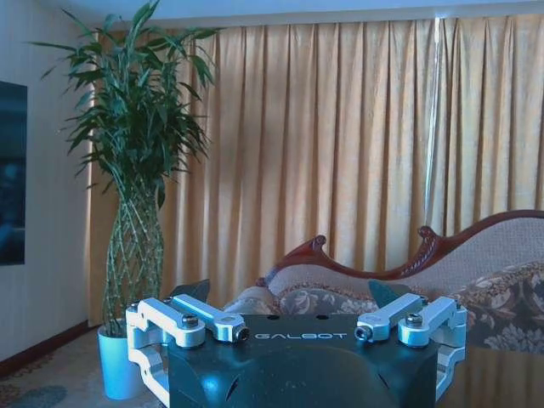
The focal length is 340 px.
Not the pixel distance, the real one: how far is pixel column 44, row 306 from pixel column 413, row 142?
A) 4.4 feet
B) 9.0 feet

B) 9.0 feet

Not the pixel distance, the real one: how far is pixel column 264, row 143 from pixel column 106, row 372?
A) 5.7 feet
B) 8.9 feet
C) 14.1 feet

A) 5.7 feet

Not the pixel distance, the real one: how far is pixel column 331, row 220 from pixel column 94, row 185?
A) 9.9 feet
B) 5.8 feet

B) 5.8 feet

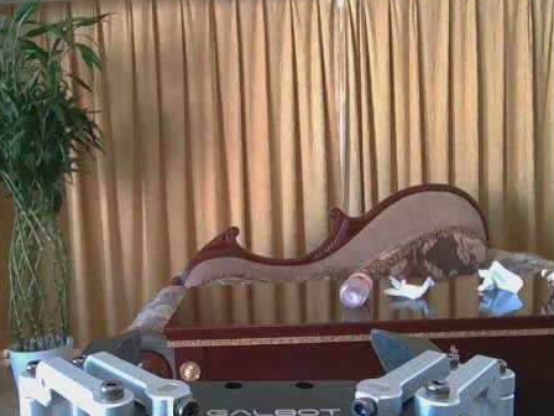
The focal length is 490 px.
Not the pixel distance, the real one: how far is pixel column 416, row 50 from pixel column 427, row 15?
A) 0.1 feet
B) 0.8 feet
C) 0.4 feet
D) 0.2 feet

B) 0.8 feet

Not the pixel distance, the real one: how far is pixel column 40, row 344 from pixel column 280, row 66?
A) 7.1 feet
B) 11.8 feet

A) 7.1 feet

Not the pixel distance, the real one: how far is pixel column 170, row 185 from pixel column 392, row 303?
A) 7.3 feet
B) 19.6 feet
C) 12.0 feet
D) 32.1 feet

A) 7.3 feet

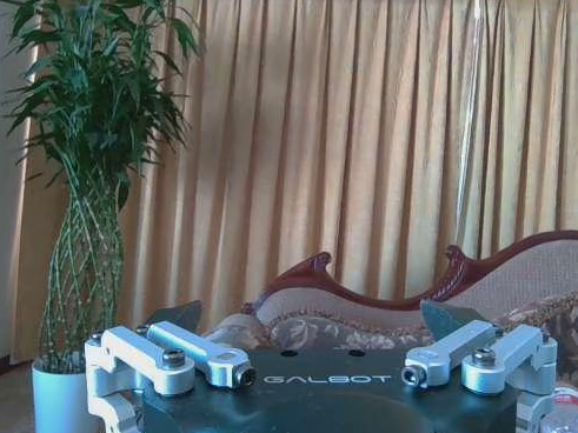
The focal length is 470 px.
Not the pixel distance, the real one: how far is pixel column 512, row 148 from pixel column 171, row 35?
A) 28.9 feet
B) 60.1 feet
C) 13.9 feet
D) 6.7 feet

D) 6.7 feet

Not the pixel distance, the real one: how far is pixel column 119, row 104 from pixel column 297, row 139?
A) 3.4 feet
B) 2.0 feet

A) 3.4 feet

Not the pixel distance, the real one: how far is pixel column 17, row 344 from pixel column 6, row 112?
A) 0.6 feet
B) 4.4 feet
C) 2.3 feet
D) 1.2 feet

B) 4.4 feet

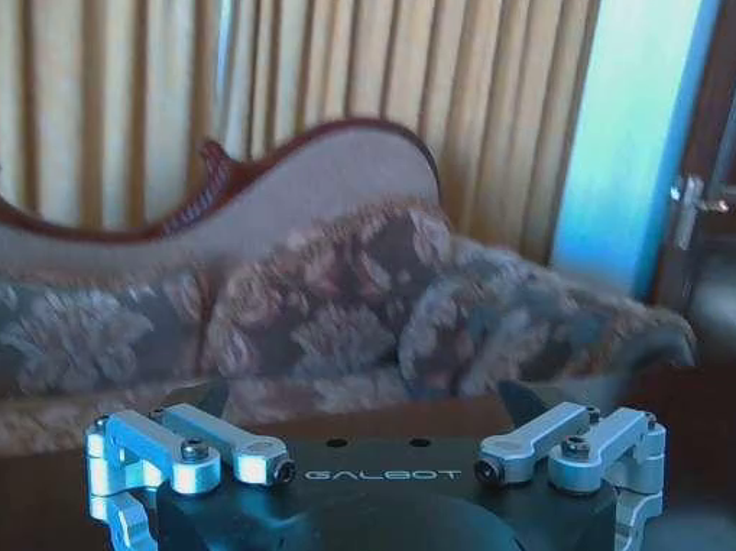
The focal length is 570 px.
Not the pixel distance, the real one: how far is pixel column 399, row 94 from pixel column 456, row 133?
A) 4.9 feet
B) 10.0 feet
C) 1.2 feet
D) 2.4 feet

C) 1.2 feet

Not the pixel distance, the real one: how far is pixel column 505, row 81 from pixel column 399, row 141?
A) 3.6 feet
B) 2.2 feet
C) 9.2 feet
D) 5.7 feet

A) 3.6 feet

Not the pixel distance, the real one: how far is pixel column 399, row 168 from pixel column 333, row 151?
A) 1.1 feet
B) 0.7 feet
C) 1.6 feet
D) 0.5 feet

B) 0.7 feet

